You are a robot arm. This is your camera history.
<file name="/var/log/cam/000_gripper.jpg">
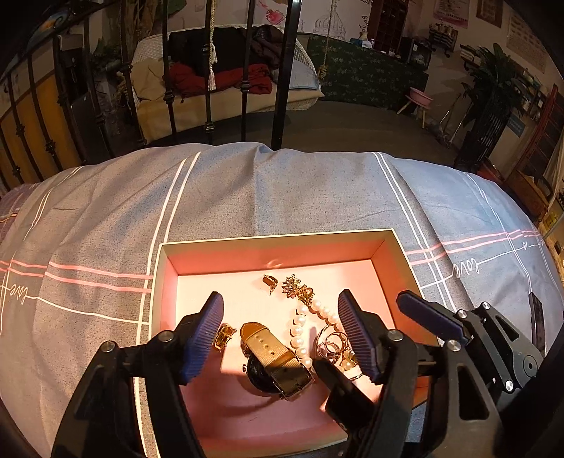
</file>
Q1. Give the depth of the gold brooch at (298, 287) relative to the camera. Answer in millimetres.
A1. 183 millimeters

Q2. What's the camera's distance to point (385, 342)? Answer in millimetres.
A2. 69 millimeters

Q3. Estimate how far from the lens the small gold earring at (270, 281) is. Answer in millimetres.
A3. 184 millimeters

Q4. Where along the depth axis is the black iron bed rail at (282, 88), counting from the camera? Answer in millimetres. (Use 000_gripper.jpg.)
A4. 551 millimeters

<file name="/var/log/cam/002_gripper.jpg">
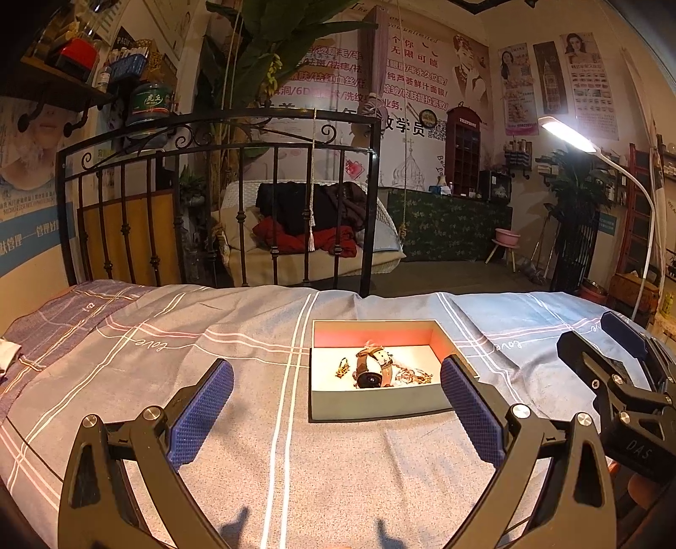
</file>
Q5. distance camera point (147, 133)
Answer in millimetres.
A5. 606 millimeters

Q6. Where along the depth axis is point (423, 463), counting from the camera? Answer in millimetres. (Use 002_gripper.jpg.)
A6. 199 millimeters

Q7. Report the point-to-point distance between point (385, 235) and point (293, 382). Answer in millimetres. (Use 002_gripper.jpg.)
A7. 1391 millimeters

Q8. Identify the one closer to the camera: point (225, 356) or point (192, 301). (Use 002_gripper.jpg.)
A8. Point (225, 356)

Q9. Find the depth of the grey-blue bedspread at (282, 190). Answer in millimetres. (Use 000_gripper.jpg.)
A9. 249 millimeters

